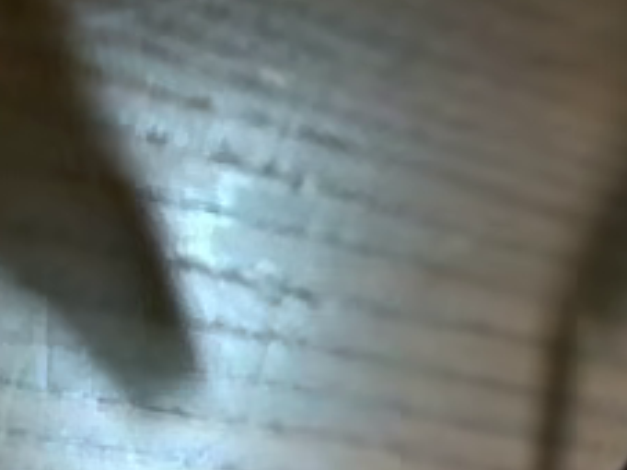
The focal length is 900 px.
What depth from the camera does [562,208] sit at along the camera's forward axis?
9.2 cm

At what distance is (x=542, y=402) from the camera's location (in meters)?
0.111

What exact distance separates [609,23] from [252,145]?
0.112ft

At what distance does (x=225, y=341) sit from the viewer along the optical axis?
99 mm

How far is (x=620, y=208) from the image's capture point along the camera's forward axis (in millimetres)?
93

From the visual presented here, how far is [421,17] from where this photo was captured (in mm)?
78

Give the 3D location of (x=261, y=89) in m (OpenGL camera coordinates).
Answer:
(-0.004, 0.013, -0.080)

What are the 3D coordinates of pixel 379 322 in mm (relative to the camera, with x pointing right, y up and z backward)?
(8, -10, -99)

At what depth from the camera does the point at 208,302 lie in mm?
95

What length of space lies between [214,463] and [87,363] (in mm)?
22

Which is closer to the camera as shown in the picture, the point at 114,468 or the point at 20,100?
the point at 20,100

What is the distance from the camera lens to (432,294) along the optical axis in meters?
0.098

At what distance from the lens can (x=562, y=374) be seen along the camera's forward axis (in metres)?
0.108

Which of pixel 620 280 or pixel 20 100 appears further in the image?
pixel 620 280

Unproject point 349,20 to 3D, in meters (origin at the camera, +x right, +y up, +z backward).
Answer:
(0.003, 0.018, -0.077)

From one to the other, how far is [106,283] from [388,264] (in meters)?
0.029

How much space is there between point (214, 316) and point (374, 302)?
0.017 metres

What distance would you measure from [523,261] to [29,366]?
54 mm

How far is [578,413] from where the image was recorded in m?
0.113

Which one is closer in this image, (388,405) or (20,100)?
(20,100)
